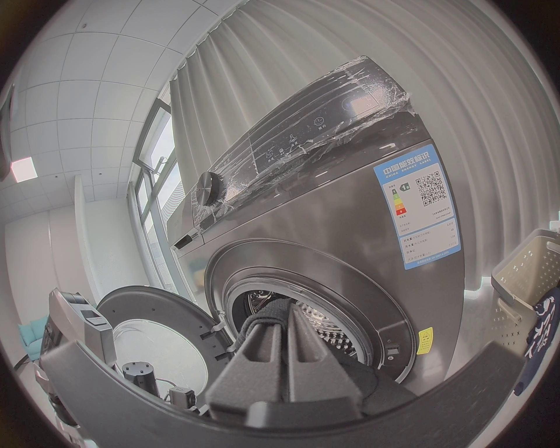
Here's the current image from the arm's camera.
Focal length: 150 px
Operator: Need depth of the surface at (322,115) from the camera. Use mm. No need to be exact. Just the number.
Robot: 136
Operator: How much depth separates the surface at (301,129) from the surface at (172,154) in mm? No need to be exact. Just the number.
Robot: 1531
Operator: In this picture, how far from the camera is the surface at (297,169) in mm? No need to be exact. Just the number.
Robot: 164
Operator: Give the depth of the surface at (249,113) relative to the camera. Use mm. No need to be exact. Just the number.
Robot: 768
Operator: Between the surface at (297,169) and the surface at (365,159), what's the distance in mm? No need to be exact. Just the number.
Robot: 73
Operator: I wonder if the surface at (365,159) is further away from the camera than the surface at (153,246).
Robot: No.
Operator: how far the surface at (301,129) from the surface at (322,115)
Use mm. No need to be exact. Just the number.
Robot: 27
